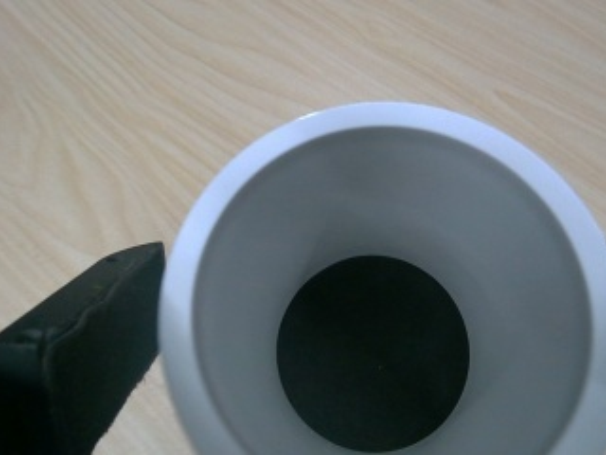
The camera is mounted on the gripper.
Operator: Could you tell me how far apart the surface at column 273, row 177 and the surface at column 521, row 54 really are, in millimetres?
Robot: 190 mm
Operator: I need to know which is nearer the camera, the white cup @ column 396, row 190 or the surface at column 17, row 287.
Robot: The white cup @ column 396, row 190
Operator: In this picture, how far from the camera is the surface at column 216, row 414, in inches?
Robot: 2.8 in
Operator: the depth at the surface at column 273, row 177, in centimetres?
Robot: 9.7 cm
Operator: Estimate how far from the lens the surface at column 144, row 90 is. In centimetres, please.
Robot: 23.2 cm
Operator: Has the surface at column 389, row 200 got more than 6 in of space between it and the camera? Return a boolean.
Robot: False
